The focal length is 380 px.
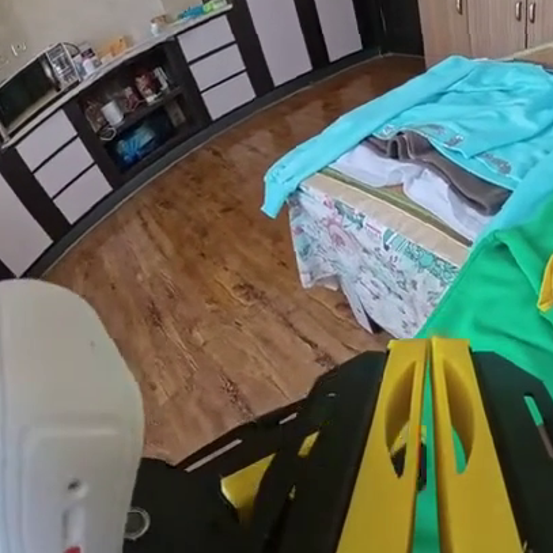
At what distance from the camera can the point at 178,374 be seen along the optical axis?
144.6cm

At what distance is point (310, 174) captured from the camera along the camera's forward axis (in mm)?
794

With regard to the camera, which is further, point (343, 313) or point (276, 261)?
point (276, 261)

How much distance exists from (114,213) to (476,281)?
288.9 centimetres

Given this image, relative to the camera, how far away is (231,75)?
285.2cm

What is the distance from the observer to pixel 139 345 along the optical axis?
65.89 inches

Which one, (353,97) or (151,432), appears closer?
(151,432)

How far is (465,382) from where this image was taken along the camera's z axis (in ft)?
0.275

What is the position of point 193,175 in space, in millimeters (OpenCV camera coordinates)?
(-587, -677, 2667)

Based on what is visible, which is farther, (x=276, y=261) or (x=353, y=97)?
(x=353, y=97)

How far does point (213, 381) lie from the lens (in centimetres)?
134.3

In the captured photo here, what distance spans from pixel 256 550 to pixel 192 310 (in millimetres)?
1647

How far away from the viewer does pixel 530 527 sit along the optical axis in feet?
0.151

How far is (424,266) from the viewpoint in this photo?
1.785 ft

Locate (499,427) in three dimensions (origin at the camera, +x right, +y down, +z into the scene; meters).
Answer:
(0.047, 0.033, 0.068)

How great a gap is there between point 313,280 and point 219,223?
111.7cm

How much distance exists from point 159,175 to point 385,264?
8.674 feet

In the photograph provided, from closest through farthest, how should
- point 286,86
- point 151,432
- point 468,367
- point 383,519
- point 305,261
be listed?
point 383,519 → point 468,367 → point 305,261 → point 151,432 → point 286,86

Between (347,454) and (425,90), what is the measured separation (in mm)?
918

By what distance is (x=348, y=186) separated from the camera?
71.1 centimetres

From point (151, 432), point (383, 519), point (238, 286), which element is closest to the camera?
point (383, 519)

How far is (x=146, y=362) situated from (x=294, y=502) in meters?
1.637

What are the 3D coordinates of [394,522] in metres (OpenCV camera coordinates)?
(0.019, 0.044, 0.057)
